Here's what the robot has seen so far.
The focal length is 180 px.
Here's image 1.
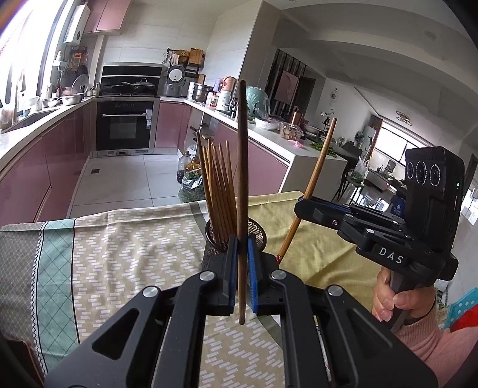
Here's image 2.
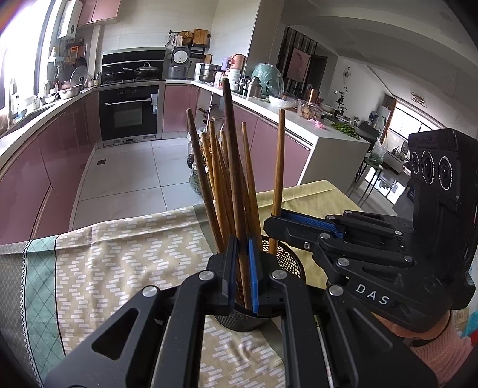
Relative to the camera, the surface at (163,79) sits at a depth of 1.80 m.
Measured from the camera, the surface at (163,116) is 2.03 m away.
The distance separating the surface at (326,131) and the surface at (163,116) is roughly 1.98 m.
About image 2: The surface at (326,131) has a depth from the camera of 0.79 m.
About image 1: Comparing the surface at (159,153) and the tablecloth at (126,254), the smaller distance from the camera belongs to the tablecloth at (126,254).
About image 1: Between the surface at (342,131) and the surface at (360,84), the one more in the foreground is the surface at (360,84).
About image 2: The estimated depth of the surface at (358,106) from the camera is 4.16 m.
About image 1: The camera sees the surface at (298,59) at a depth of 3.13 m.
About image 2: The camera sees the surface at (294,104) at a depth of 0.99 m.
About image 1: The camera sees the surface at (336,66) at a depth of 2.86 m.
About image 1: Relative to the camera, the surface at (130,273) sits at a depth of 0.24 m.
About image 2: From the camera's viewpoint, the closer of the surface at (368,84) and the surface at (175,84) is the surface at (175,84).
